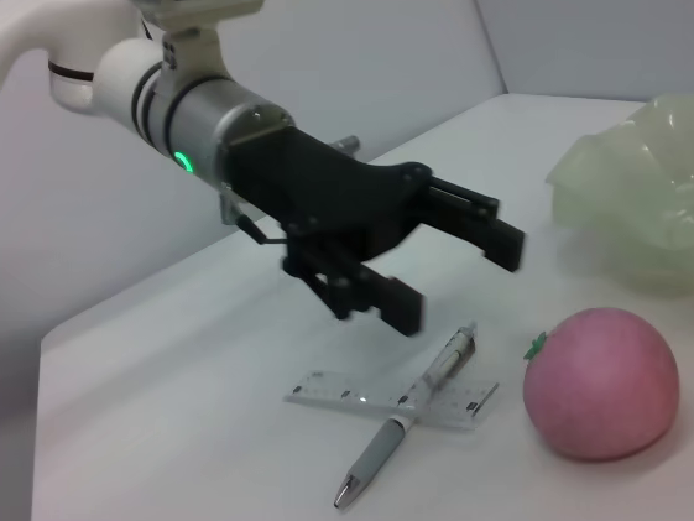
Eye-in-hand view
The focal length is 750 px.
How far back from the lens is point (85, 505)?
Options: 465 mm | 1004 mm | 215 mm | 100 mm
465 mm
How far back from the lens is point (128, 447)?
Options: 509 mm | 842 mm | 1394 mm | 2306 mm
509 mm
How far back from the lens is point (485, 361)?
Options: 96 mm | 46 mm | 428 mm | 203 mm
428 mm
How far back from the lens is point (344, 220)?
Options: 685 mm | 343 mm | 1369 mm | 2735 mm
343 mm
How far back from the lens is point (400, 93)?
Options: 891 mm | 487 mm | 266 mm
891 mm
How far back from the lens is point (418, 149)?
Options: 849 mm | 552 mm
849 mm
